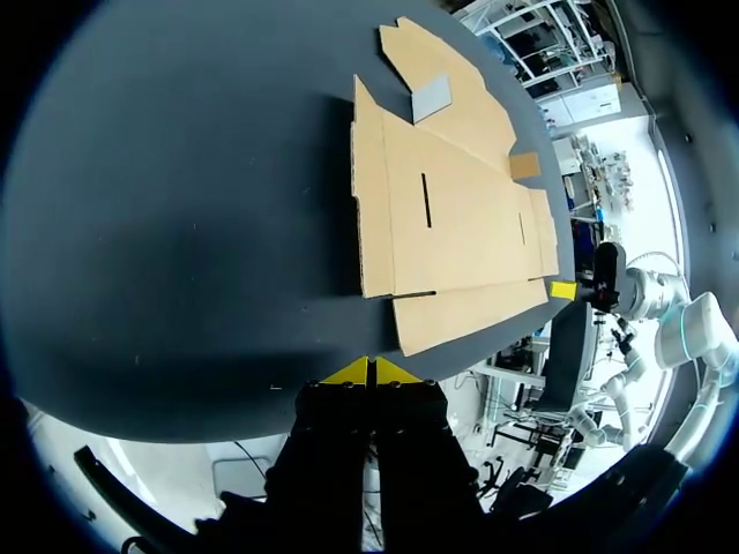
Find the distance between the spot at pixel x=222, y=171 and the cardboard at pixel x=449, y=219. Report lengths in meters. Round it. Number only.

0.17

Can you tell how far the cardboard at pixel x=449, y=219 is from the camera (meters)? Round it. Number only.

0.19

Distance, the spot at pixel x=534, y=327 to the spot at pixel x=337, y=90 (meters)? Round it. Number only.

0.38

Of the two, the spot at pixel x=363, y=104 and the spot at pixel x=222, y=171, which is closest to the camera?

spot at pixel x=222, y=171

